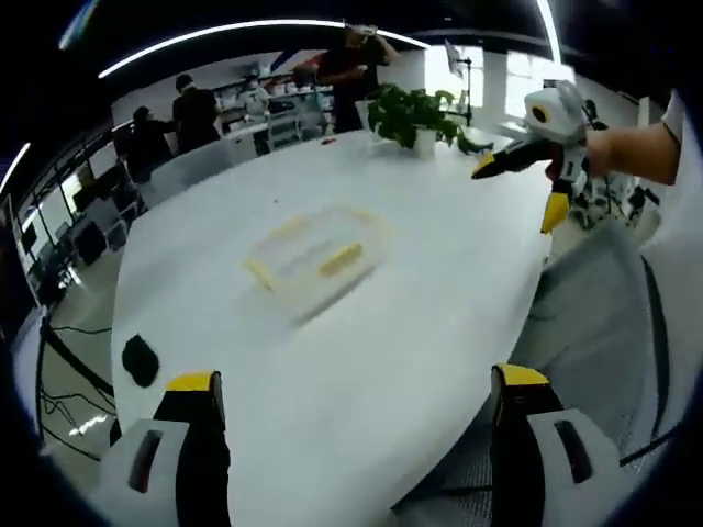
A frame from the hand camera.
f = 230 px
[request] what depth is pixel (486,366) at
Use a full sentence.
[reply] The estimated depth of pixel (486,366) from the camera is 0.223 metres.
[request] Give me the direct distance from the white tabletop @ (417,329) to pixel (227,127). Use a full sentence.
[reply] The direct distance between the white tabletop @ (417,329) and pixel (227,127) works out to 5.363 metres.
